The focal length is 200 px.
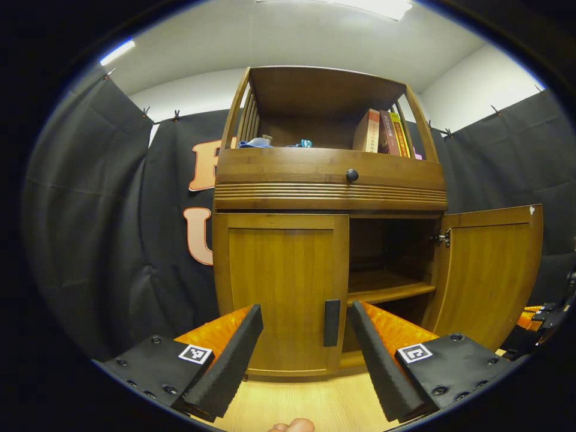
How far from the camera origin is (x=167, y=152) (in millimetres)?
908

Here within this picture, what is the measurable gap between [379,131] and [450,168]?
2.011ft

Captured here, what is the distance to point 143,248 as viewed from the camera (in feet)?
2.50

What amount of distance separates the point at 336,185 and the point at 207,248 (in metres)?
0.76

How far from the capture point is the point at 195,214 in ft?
2.92

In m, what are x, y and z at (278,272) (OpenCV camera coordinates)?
(-0.020, 0.127, 0.368)

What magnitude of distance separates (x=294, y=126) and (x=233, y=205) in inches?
24.57

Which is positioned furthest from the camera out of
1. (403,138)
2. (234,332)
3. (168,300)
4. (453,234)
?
(168,300)

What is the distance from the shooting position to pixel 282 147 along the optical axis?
1.292 feet

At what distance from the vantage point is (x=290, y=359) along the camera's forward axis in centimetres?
35.3

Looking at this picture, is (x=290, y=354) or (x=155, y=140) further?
(x=155, y=140)

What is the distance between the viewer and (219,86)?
1.37m

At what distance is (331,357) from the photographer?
347mm

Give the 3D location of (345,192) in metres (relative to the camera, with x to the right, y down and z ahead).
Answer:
(0.116, -0.055, 0.375)

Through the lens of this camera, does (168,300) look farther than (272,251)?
Yes

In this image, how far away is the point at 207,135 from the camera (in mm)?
958

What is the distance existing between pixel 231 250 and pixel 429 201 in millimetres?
465
